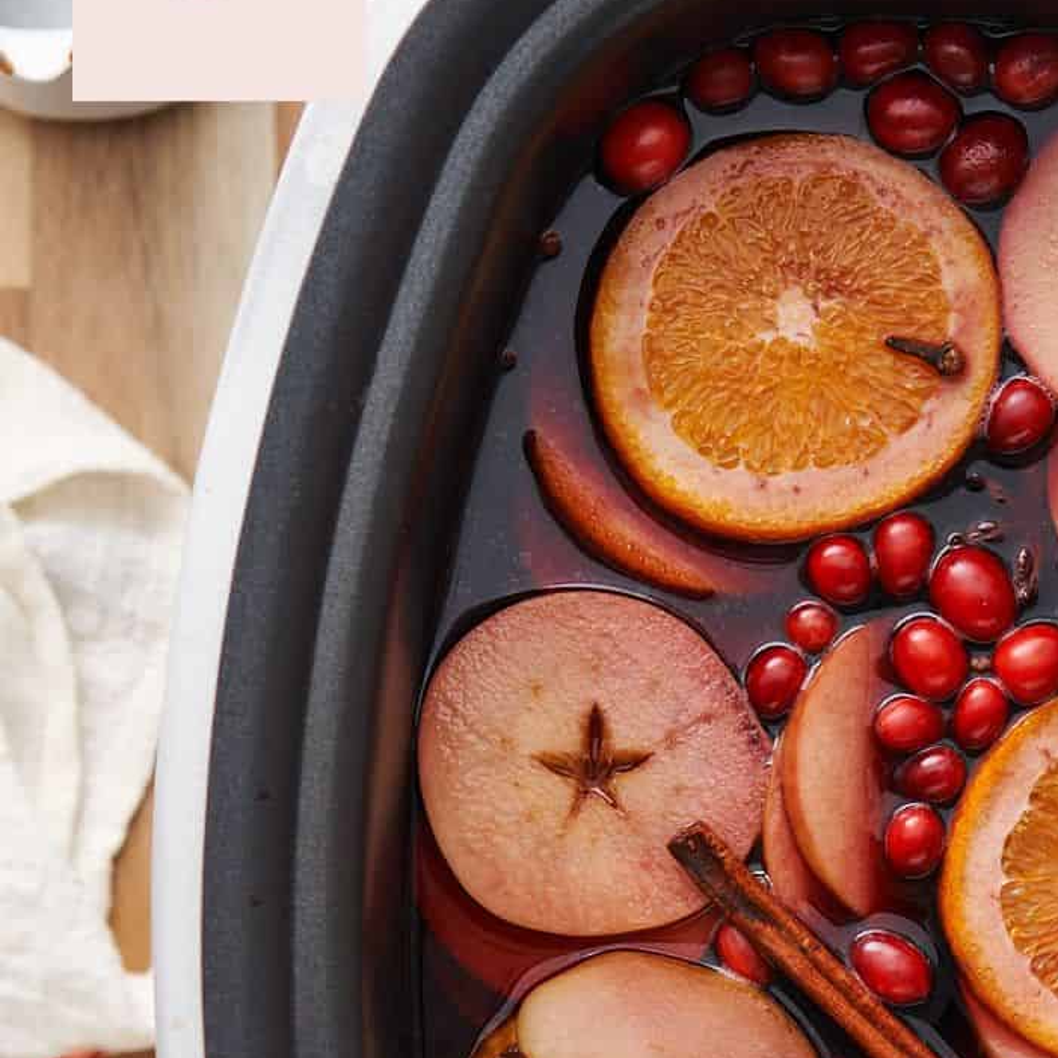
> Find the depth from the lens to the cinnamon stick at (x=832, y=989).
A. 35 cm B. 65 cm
B. 65 cm
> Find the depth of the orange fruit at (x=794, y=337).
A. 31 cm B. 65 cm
B. 65 cm
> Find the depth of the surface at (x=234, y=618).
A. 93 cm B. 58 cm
B. 58 cm
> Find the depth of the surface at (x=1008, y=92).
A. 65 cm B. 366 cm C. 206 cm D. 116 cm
A. 65 cm
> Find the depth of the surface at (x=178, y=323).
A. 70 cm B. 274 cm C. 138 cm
A. 70 cm
